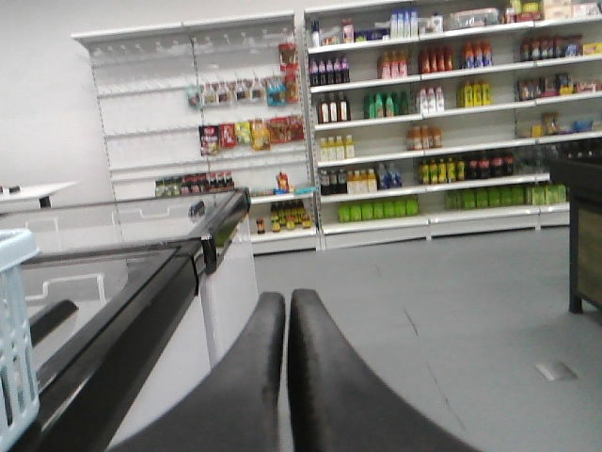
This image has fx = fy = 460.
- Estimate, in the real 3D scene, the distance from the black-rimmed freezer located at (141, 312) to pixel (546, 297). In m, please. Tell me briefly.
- Estimated: 2.61 metres.
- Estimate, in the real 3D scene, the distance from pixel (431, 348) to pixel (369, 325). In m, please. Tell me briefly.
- Estimated: 0.38 metres.
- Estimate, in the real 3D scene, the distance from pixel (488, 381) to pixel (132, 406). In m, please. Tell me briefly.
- Estimated: 1.70 metres.
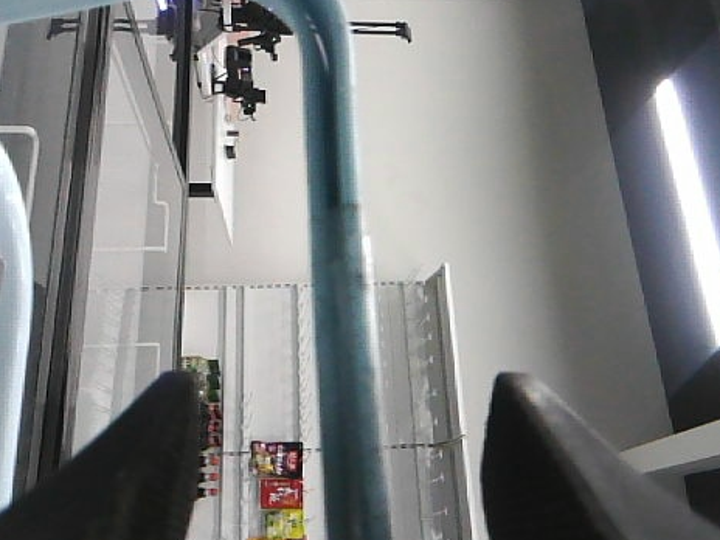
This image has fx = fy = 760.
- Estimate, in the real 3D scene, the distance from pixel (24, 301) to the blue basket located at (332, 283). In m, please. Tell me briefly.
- Estimated: 0.20 metres.
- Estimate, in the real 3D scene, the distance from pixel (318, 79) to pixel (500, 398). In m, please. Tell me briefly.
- Estimated: 0.06 metres.
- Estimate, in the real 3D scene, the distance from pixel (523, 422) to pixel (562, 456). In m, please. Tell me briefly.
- Estimated: 0.01 metres.
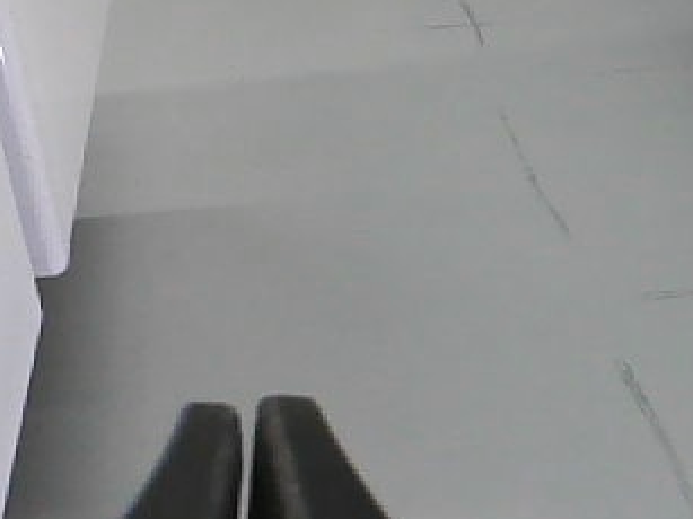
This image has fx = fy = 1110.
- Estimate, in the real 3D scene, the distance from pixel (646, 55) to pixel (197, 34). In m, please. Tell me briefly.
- Estimated: 0.96 metres.
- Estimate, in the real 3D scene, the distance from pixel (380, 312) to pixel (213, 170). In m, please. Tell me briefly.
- Estimated: 0.51 metres.
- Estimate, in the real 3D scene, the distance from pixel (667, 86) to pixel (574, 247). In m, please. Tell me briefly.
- Estimated: 0.58 metres.
